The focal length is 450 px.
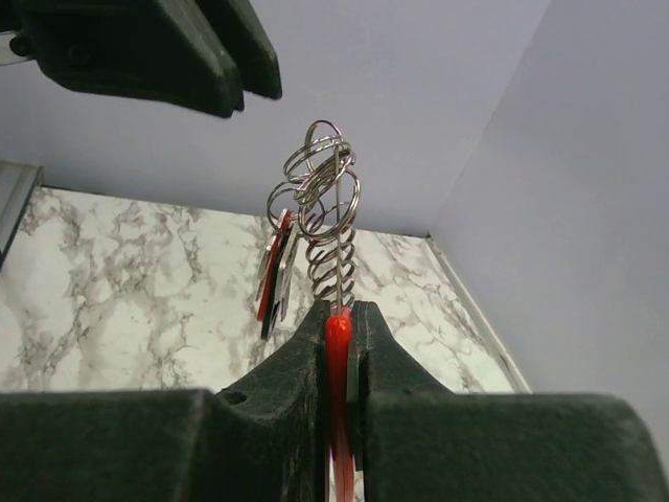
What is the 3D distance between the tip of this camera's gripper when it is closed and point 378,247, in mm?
748

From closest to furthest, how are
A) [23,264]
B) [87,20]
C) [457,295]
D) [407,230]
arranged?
[87,20], [23,264], [457,295], [407,230]

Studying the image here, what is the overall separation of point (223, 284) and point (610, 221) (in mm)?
559

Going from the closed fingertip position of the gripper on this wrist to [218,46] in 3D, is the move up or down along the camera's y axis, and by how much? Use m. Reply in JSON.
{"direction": "up", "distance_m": 0.070}

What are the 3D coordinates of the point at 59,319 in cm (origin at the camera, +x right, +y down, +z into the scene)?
(-31.9, 8.0, 54.7)

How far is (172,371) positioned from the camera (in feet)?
1.769

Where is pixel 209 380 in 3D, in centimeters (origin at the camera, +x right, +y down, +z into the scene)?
(-14.7, 15.3, 54.6)

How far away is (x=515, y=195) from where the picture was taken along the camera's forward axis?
78.2cm

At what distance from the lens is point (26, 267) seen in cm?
58.9

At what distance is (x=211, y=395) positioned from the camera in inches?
1.46

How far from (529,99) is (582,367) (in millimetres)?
457

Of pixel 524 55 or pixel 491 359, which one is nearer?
pixel 491 359

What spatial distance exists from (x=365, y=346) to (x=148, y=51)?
98mm

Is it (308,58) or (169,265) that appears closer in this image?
(169,265)

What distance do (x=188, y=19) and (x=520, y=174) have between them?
76.1cm

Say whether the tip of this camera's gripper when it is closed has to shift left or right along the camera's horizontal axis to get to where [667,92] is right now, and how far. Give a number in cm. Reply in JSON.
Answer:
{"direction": "right", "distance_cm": 41.8}

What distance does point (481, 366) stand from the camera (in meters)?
0.718

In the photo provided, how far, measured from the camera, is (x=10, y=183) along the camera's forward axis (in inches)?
27.17

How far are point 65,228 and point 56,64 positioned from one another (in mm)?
591

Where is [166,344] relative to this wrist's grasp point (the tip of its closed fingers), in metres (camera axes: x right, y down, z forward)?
(-0.207, 0.095, 0.417)

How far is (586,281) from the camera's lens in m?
0.633

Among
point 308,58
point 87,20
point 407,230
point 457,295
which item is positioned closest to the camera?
point 87,20

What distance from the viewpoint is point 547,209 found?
0.714 meters

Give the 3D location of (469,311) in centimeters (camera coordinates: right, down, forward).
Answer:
(25.2, 11.2, 82.5)

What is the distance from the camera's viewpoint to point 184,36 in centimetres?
11.2

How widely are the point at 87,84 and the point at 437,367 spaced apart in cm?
63.1

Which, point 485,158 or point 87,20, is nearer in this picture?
point 87,20
